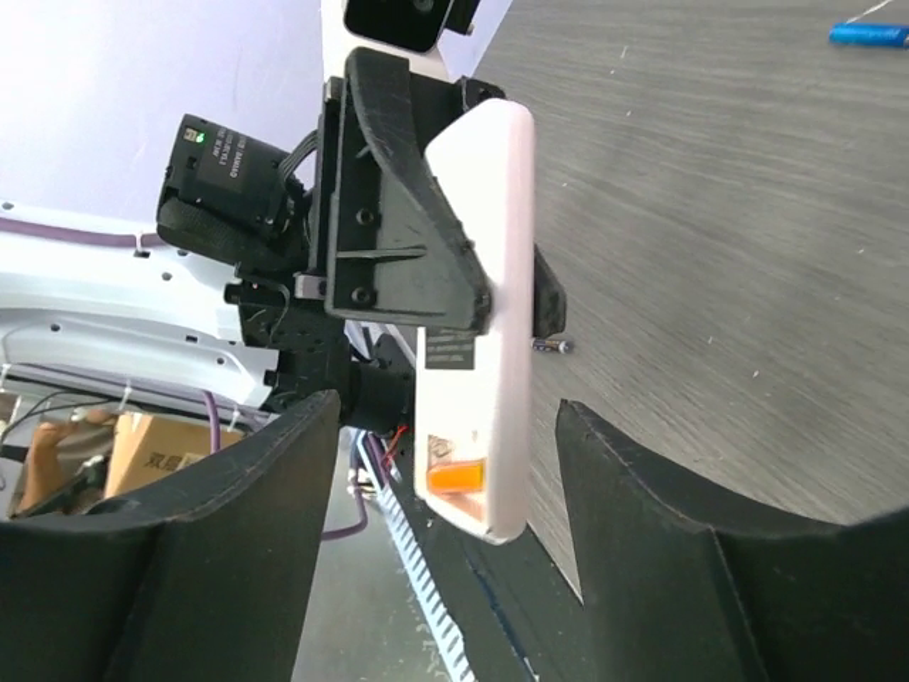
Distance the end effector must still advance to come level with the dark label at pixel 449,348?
3.1cm
